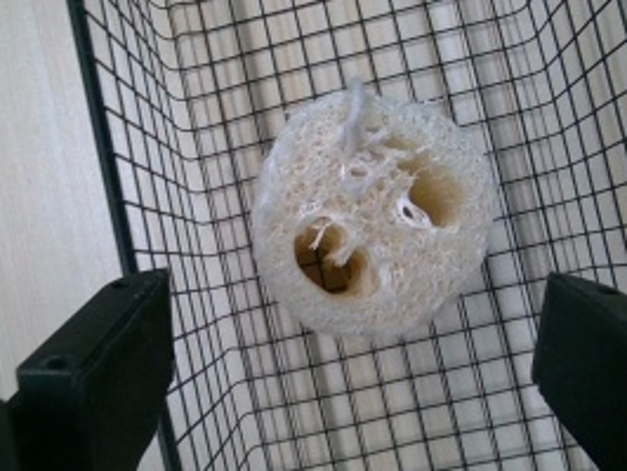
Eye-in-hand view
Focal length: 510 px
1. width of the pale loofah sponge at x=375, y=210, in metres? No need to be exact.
Maybe 0.06m.
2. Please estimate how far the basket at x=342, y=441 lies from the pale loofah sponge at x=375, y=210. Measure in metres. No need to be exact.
Around 0.12m.
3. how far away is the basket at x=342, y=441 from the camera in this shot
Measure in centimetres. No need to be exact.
Depth: 21cm.
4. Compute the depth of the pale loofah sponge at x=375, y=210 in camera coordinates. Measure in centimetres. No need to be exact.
Looks like 13cm.
